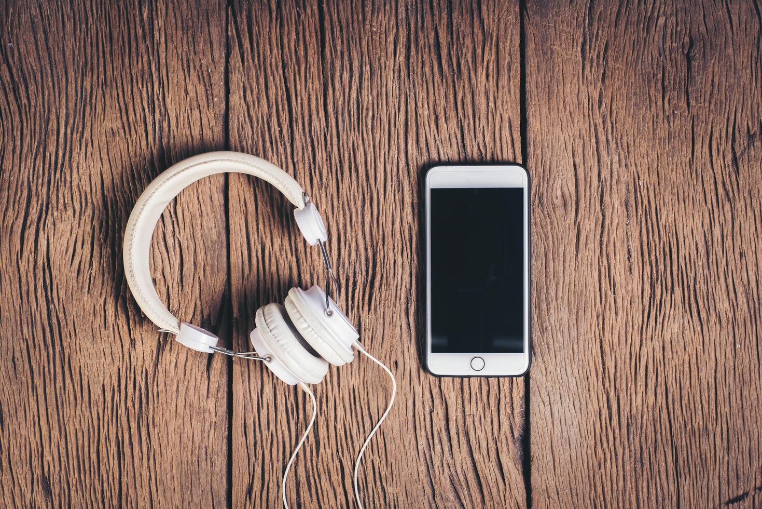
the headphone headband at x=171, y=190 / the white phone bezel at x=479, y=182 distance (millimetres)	229
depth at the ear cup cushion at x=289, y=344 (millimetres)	409
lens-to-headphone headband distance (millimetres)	431
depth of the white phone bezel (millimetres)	452
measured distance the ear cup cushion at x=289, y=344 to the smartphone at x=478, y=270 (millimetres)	154
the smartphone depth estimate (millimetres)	453
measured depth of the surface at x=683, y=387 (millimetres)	459
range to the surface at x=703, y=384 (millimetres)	459
